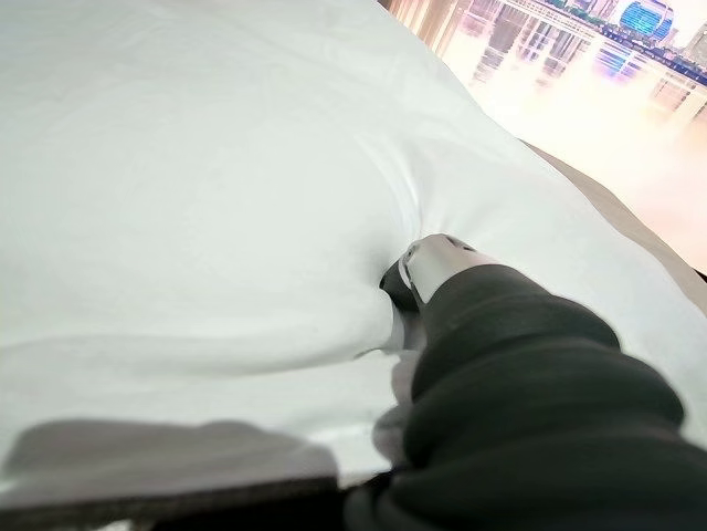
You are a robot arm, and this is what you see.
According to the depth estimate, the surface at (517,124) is 8.1 feet from the camera.
